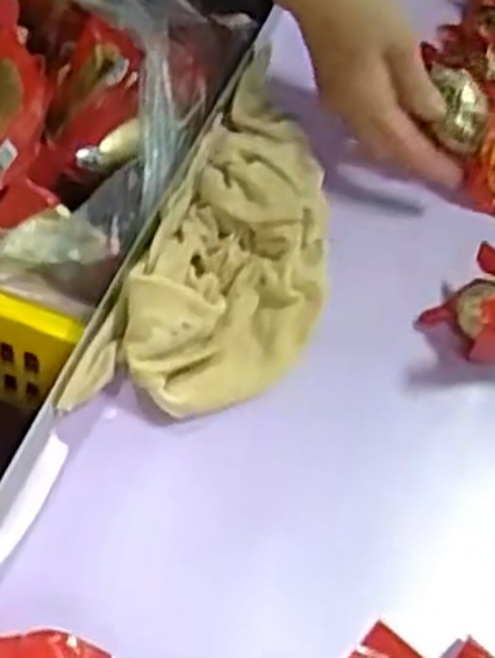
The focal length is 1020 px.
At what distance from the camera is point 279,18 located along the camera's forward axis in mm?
706

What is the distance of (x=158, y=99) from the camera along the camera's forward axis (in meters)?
0.68

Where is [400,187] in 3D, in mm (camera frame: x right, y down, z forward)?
(103, -97, 710)

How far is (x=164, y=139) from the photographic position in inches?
26.65

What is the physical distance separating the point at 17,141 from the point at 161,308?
19.6 cm

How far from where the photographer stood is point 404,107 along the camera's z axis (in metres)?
0.68

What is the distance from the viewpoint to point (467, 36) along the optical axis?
0.74 metres

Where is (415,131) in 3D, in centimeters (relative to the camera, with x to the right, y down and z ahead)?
(10.9, -13.0, 68.6)

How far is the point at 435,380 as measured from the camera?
652mm

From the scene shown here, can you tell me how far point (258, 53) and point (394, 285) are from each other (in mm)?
193

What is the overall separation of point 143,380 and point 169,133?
183mm

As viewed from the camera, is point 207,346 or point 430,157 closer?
point 207,346

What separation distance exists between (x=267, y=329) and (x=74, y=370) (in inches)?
4.95

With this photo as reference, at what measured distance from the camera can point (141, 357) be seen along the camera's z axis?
0.59 m

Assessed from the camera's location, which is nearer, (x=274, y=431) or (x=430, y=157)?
(x=274, y=431)

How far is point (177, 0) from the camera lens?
2.409 ft

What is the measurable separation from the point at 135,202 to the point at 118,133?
0.05 metres

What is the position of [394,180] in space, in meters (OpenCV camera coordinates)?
(0.099, -0.101, 0.711)

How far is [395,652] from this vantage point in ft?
1.63

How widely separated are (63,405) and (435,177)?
302 millimetres
